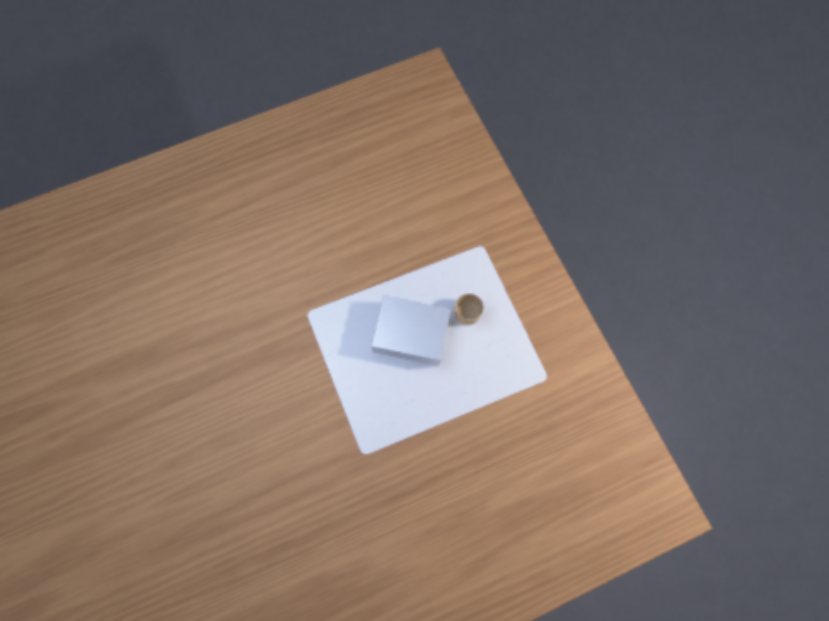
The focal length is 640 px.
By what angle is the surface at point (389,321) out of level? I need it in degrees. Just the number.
0
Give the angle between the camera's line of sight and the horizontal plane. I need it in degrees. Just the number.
71
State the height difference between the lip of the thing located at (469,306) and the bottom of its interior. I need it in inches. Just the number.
1.1
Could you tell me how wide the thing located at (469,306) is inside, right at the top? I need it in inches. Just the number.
1.8
